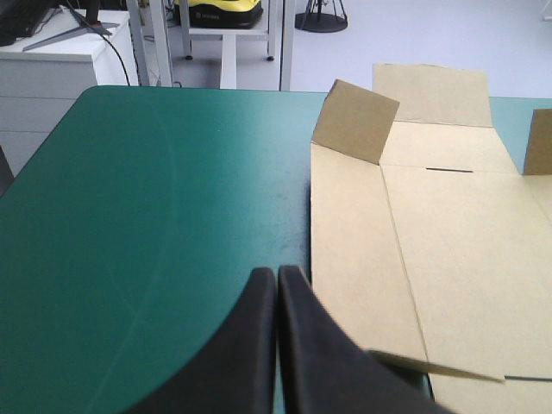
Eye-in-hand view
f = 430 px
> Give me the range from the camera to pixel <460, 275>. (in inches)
16.4 inches
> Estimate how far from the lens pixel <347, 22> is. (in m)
3.373 meters
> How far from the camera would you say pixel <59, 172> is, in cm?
51.0 centimeters
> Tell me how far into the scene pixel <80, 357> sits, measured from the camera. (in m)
0.333 meters
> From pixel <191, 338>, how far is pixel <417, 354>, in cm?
18.5 centimeters
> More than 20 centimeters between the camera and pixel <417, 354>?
Yes
